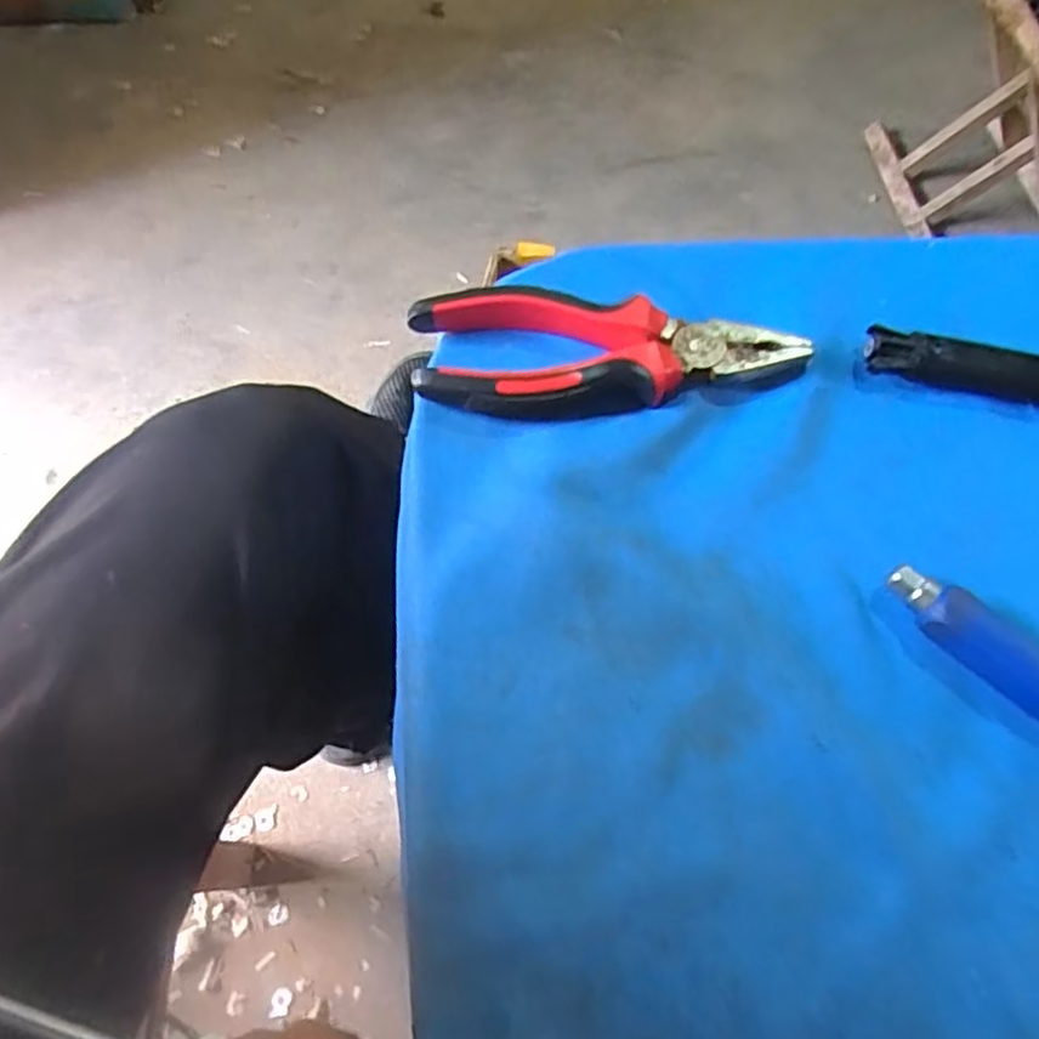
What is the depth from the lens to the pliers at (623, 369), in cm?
31.6
